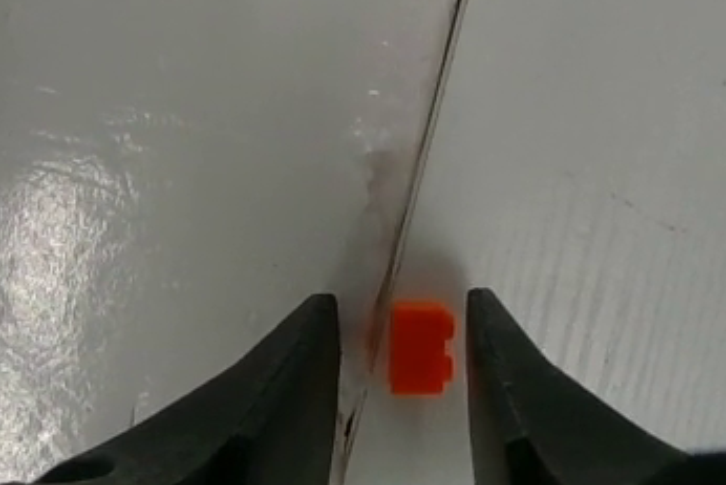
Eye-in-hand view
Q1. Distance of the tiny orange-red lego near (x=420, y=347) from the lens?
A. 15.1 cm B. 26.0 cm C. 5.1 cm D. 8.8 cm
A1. A

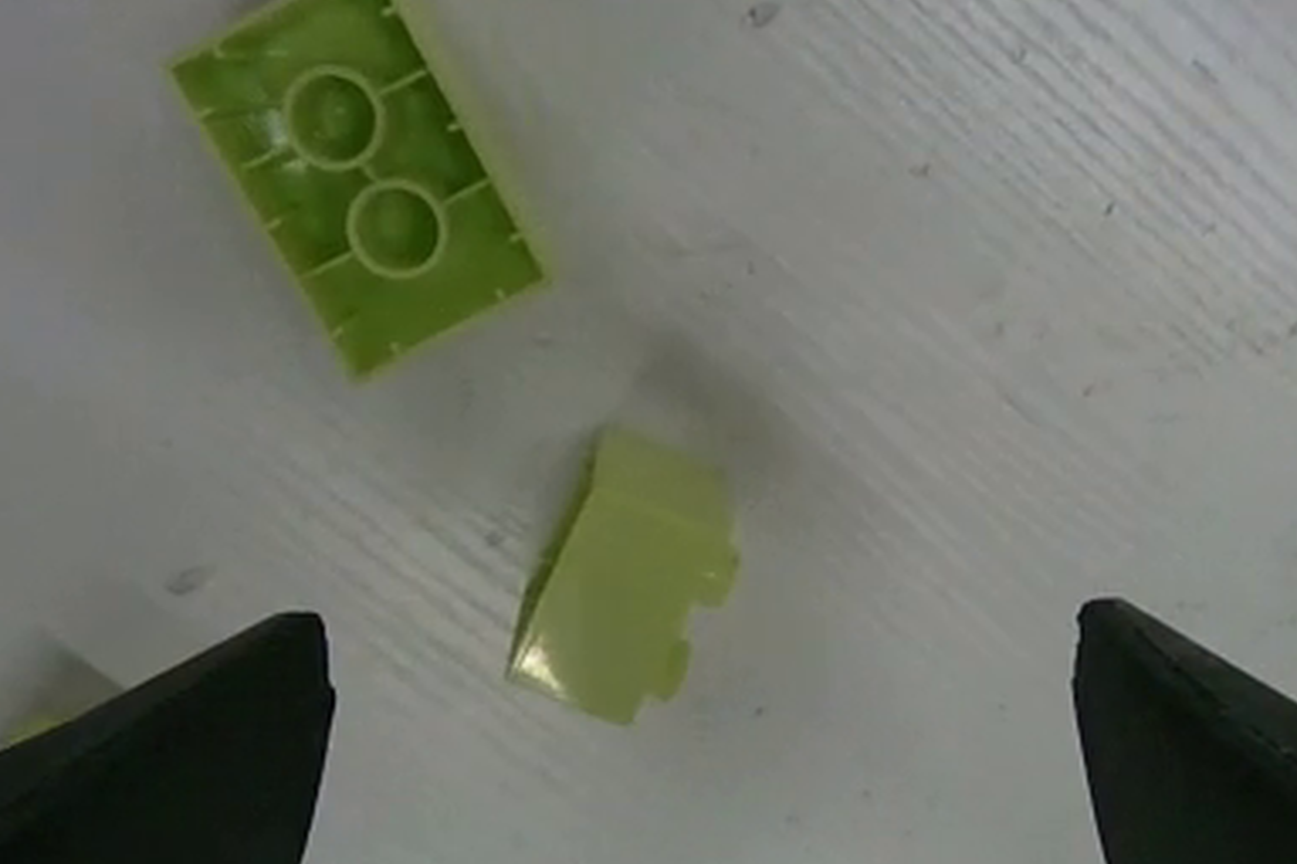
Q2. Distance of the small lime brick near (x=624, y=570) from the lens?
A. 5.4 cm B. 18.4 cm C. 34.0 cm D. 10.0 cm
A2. B

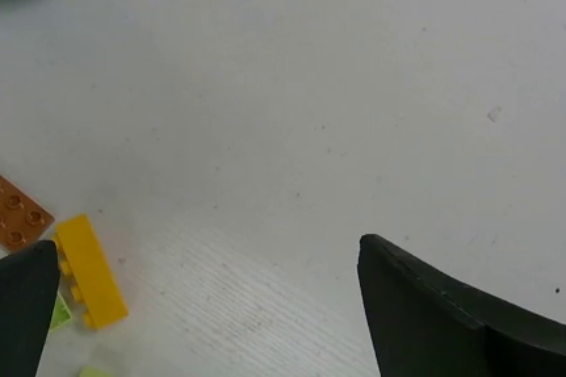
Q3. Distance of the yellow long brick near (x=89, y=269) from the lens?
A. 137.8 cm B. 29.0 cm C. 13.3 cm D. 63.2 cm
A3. B

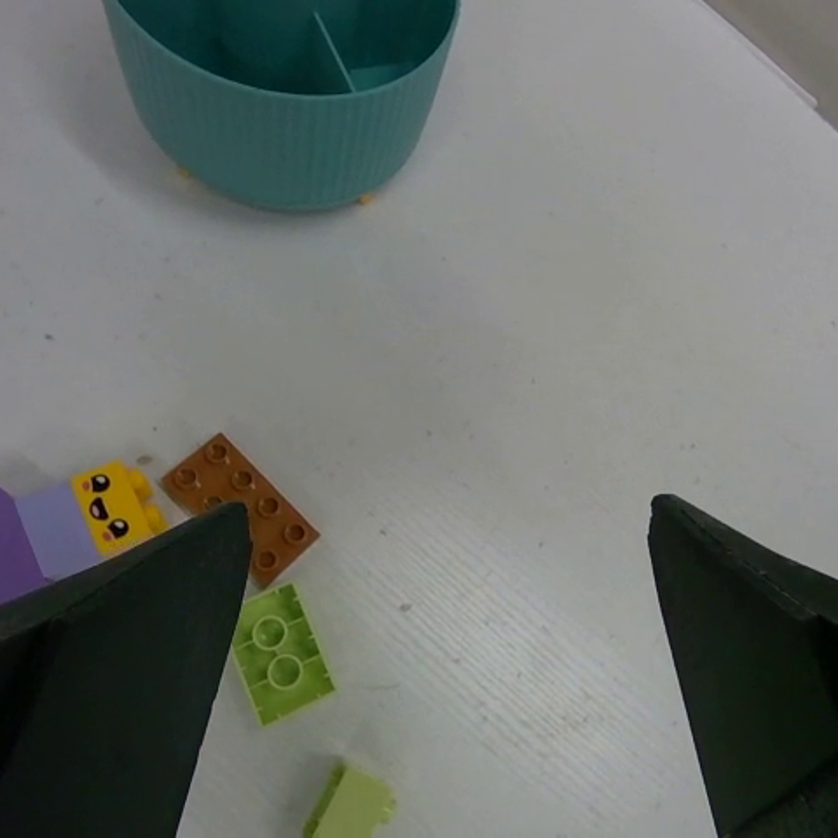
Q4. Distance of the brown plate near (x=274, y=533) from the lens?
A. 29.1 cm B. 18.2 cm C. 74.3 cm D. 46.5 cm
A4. A

